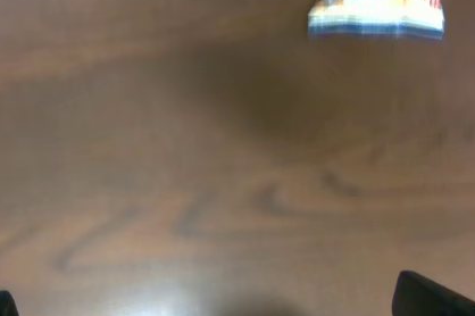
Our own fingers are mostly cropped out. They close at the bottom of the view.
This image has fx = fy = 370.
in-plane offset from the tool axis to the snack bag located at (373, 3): 191 millimetres to the right, then 77 millimetres up
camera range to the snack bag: 397 millimetres
